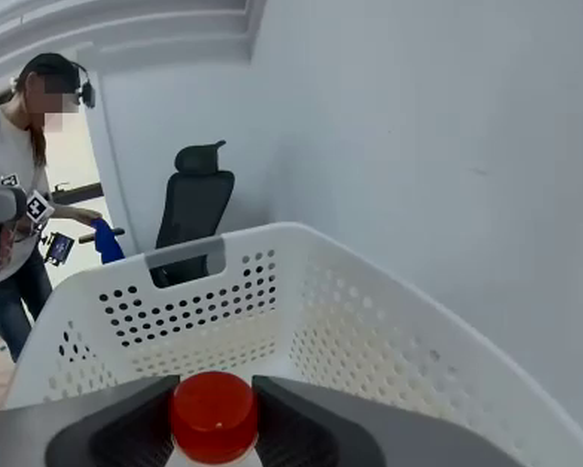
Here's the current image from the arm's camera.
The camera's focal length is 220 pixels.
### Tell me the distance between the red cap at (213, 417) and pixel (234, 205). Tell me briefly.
About 1585 millimetres, straight-line.

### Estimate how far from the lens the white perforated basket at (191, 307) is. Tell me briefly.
That's 210 millimetres.

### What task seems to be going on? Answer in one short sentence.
The gripper seems to be moving something red into or out of a white basket.

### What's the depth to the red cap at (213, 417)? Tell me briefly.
Somewhere near 62 millimetres.

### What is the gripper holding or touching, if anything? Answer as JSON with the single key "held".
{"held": "round red object"}

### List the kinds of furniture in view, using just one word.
Chair

